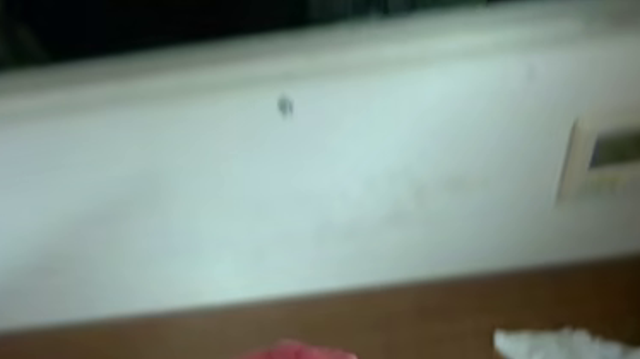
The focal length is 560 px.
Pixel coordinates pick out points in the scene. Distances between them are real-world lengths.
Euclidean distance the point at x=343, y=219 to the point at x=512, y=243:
25.6 centimetres
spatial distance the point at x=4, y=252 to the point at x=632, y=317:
85.3 centimetres
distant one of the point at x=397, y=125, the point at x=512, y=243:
The point at x=512, y=243
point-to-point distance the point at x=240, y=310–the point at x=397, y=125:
37.5 centimetres
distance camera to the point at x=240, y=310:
82.7 centimetres
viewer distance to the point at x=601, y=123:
66.8 centimetres
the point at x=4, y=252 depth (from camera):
73.8 centimetres
